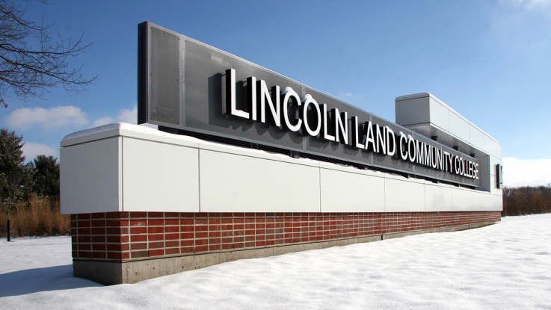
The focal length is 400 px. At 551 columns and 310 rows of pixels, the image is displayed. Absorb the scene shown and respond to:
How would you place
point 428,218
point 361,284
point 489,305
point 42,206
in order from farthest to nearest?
1. point 42,206
2. point 428,218
3. point 361,284
4. point 489,305

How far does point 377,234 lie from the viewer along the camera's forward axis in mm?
10508

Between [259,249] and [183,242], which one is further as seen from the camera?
[259,249]

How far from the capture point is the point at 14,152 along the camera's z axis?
30.9 meters

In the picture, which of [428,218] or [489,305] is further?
[428,218]

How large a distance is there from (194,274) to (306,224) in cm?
330

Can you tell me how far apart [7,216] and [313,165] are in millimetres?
13791

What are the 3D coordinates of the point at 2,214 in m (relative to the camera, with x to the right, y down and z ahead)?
(-11.09, 2.43, 16.06)

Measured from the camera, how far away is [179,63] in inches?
243

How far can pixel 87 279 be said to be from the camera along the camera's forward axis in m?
4.85

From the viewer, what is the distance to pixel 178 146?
5316 mm

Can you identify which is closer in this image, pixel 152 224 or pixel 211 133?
pixel 152 224

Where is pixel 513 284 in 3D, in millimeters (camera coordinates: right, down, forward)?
(2568, 1405, 4270)

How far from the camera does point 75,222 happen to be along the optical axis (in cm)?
516

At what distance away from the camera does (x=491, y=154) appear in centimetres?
2491

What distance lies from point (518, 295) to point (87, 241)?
4.86m

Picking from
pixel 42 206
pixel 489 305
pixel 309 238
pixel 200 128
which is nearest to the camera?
pixel 489 305

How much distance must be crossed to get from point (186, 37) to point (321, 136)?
4.16 meters

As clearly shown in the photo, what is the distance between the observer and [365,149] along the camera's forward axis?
11.3 metres

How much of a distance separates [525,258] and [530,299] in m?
2.99

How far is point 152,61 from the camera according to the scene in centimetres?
578

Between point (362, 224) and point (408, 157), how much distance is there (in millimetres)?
5043

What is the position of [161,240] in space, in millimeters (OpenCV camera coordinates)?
(-1446, 1084, 5027)
